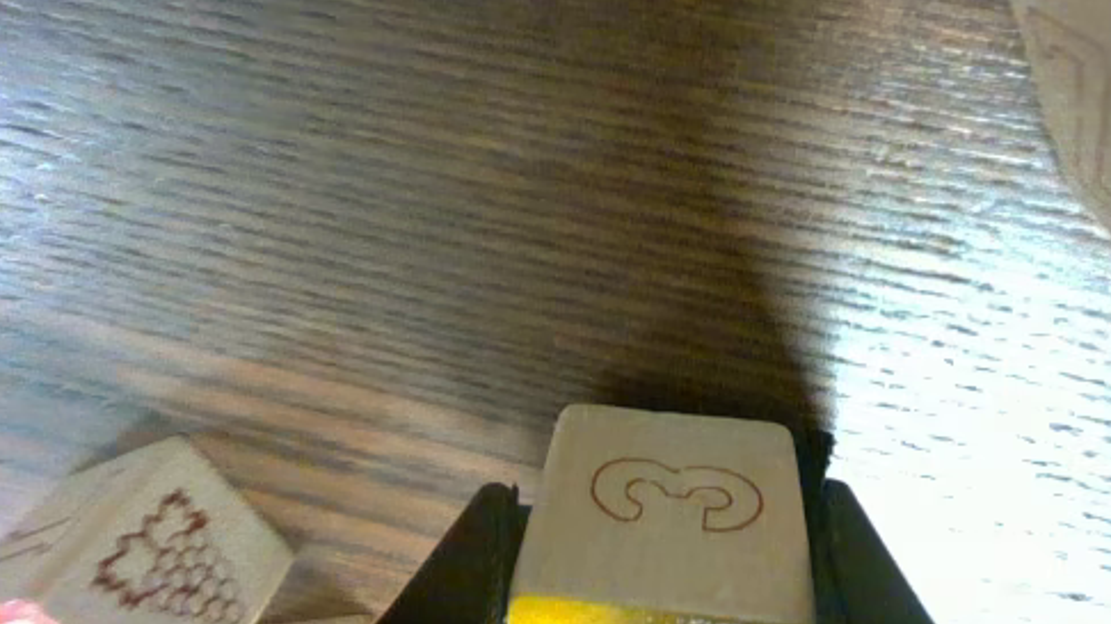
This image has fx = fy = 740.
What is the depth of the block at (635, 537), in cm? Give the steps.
Real span ≈ 2.9 cm
Opposite edges: (524, 537), (805, 537)
Span in the image = 805 − 524 = 281 px
Depth = focal length × real span ÷ span in the image = 740 × 2.9 ÷ 281 = 7.6 cm
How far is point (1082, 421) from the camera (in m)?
0.093
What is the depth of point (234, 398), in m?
0.111
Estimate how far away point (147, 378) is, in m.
0.112
